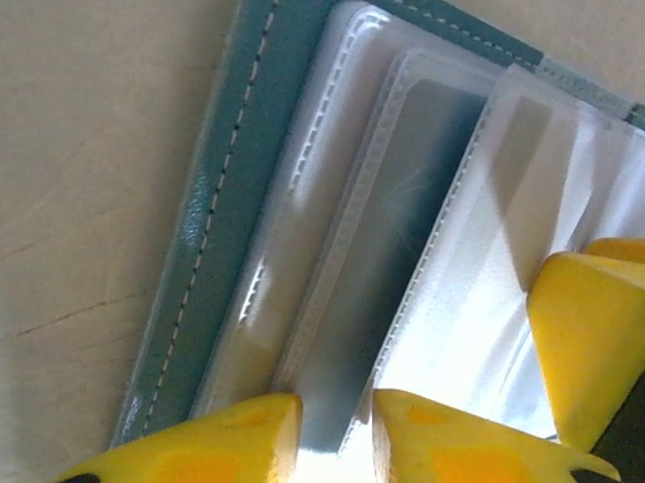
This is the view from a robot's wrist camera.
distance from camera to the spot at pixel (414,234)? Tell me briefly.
Roughly 9.1 centimeters.
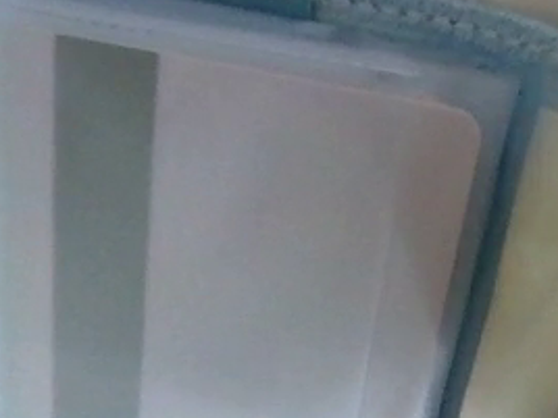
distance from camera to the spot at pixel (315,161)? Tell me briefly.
Roughly 9.8 centimeters.
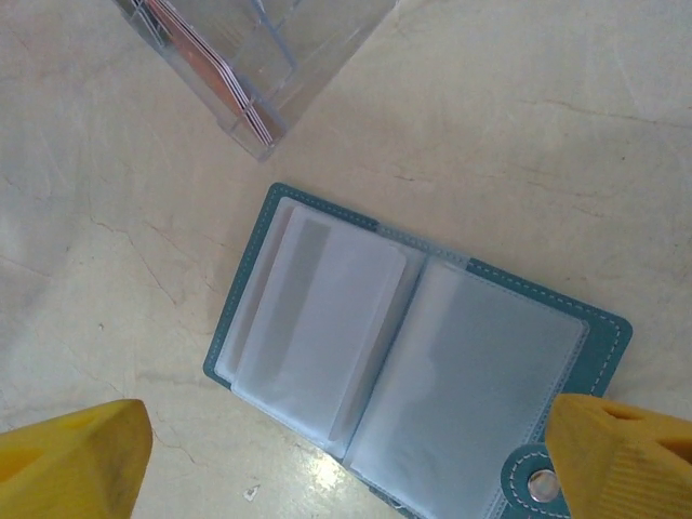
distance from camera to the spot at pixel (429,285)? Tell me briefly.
Roughly 16.7 centimeters.
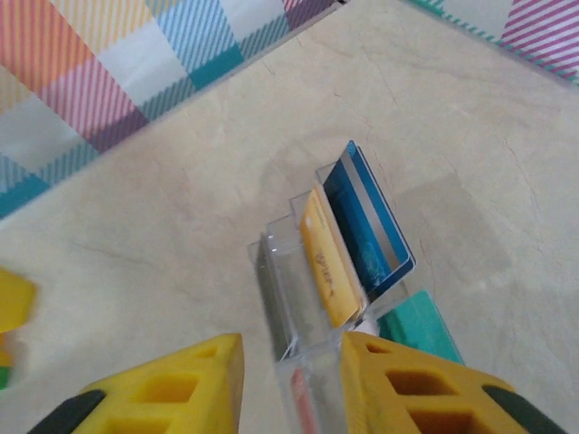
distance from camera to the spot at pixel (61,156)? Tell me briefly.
Roughly 50.6 centimeters.
